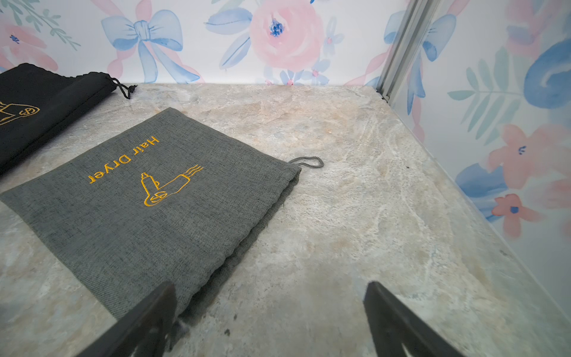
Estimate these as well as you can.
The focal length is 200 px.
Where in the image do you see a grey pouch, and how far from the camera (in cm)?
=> (147, 198), 23 cm
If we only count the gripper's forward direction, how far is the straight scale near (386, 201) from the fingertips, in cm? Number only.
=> Straight scale not visible
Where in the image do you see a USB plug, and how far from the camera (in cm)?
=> Not in view
